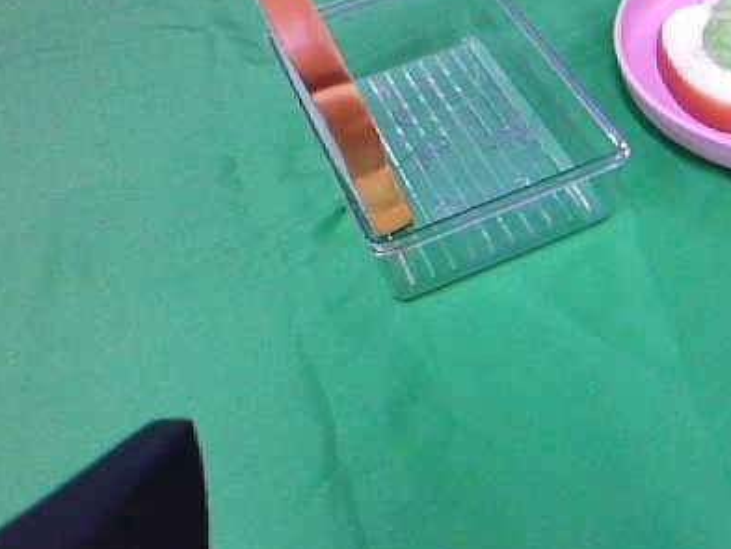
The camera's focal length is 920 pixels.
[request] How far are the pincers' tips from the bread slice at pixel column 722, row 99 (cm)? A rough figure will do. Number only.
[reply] 40
